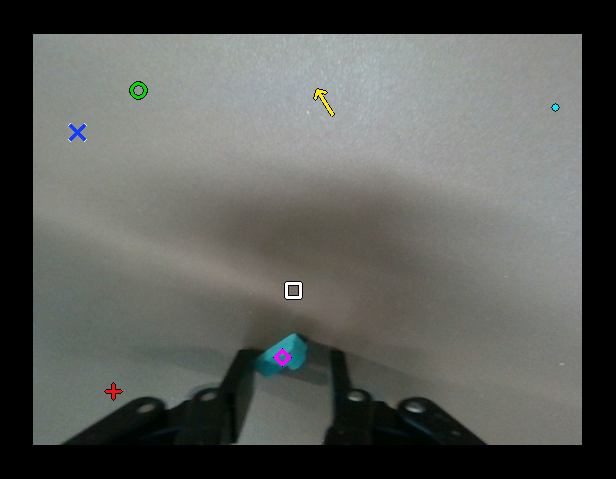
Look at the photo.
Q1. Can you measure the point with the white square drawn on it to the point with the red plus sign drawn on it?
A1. 110 millimeters

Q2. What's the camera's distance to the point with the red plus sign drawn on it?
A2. 168 millimeters

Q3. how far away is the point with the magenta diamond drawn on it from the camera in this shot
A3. 143 millimeters

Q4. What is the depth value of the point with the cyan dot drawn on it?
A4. 122 millimeters

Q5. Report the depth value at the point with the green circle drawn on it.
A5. 129 millimeters

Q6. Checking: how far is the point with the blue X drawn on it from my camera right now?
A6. 135 millimeters

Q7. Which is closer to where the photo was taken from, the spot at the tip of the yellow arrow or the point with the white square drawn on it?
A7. The spot at the tip of the yellow arrow

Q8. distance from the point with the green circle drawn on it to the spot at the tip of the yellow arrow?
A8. 70 millimeters

